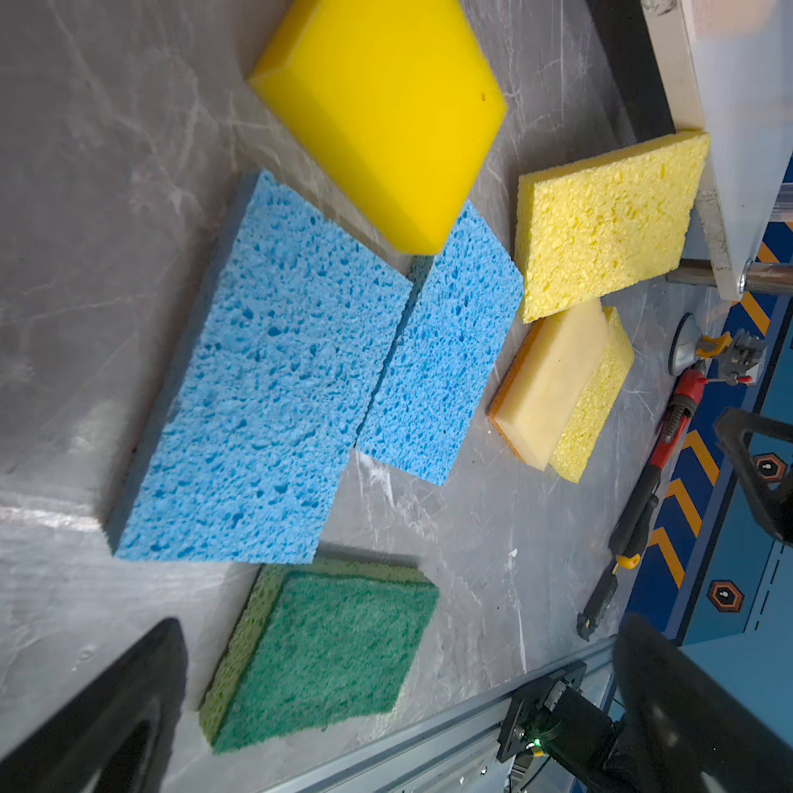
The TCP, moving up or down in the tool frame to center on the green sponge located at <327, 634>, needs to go 9.5cm down.
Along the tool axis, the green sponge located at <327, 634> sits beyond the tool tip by 7.2cm.
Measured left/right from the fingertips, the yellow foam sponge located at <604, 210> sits 11.6cm right.
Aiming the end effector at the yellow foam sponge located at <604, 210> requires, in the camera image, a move up.
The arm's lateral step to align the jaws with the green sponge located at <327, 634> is 3.2cm left.
